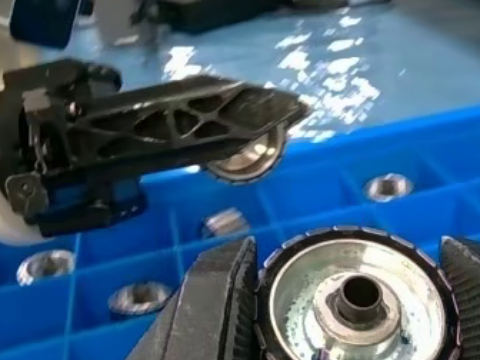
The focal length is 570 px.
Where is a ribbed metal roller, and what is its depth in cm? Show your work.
Location: (357, 313)
Edge pixels: (259, 342), (455, 342)
Apparent span = 455 - 259 = 196 px
Physical span ≈ 2.9 cm
Depth = focal length × physical span / apparent span = 570 × 2.9 / 196 = 8.4 cm
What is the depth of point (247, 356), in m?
0.078
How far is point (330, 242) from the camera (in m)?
0.097
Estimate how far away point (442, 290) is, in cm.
9.1
